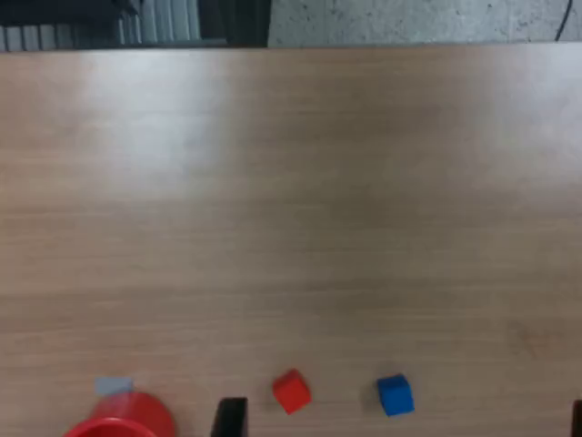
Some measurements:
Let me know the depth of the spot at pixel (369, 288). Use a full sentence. The spot at pixel (369, 288) appears at a camera distance of 51.7 centimeters.
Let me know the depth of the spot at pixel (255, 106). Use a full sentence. The spot at pixel (255, 106) appears at a camera distance of 49.5 centimeters.
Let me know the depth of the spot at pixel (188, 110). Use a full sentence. The spot at pixel (188, 110) appears at a camera distance of 49.2 centimeters.
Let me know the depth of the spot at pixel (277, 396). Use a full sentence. The spot at pixel (277, 396) appears at a camera distance of 49.4 centimeters.
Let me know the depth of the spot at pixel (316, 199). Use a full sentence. The spot at pixel (316, 199) appears at a camera distance of 50.6 centimeters.
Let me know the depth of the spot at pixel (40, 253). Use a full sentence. The spot at pixel (40, 253) appears at a camera distance of 49.6 centimeters.
